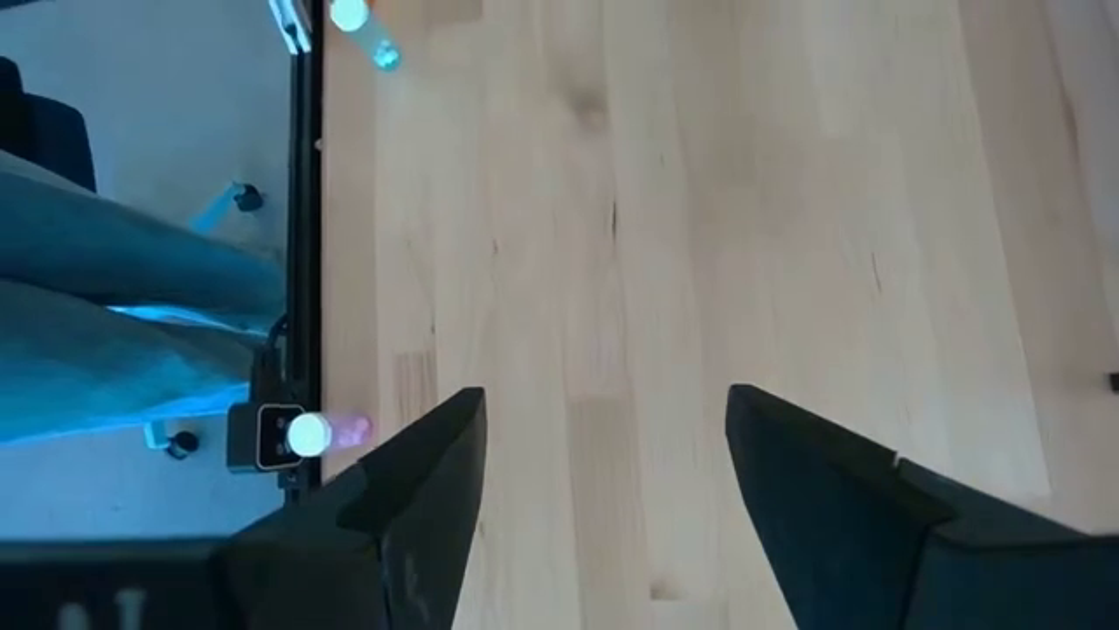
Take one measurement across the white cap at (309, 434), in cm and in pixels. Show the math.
Physical size ≈ 2.9 cm
Edge pixels: (287, 434), (331, 434)
Size in pixels = 331 - 287 = 44 px
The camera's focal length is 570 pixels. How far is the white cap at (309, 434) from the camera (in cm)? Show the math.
Distance = focal length · physical size / size in pixels = 570 · 2.9 / 44 = 37.6 cm
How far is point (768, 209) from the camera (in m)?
0.38
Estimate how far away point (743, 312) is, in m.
0.37
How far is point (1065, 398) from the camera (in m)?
0.33
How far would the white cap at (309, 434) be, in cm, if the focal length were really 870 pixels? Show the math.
Distance = focal length · physical size / size in pixels = 870 · 2.9 / 44 = 57.3 cm
